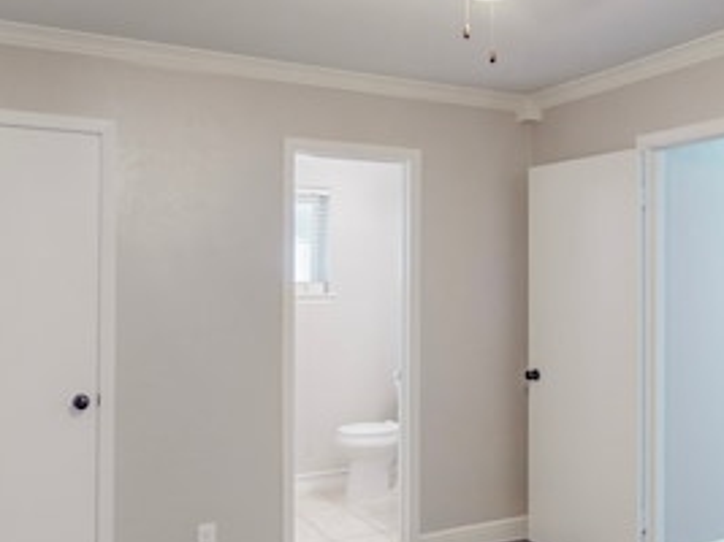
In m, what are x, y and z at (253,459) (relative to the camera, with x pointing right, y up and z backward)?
(-0.49, -0.86, -3.55)

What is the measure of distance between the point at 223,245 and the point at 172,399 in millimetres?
712

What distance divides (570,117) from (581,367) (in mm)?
1287

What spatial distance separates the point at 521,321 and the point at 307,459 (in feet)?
6.56

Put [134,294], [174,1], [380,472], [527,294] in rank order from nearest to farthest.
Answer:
[174,1] → [134,294] → [527,294] → [380,472]

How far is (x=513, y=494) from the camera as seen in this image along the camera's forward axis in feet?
13.8

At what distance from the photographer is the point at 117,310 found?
3273mm

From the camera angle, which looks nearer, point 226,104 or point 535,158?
point 226,104

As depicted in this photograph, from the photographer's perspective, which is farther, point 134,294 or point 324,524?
point 324,524

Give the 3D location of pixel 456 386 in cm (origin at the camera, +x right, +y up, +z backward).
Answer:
(50, -61, -406)

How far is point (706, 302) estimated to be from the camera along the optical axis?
12.2 feet

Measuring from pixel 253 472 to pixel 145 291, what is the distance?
0.97 meters

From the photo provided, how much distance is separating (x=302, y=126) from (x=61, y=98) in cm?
106

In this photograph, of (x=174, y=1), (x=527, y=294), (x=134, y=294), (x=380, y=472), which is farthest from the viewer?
(x=380, y=472)

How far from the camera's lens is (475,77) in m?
3.80

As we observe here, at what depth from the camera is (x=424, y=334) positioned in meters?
3.97

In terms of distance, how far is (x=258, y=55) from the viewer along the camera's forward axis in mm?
3441

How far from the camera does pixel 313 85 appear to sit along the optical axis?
3.69 metres

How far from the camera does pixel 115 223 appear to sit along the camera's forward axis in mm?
3264

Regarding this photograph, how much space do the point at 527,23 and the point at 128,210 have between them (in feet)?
5.90

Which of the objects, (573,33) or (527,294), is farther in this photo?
(527,294)

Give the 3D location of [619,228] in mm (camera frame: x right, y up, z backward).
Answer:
(1212, 197, -3595)

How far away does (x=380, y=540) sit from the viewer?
421cm
